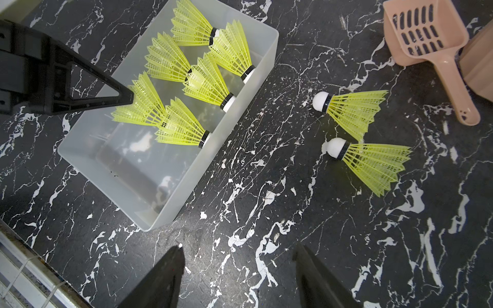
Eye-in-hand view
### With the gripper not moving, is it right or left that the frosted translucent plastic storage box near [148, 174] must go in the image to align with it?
right

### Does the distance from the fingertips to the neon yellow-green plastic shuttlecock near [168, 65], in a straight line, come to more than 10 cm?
yes

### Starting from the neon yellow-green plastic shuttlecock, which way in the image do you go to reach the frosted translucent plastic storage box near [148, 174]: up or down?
down

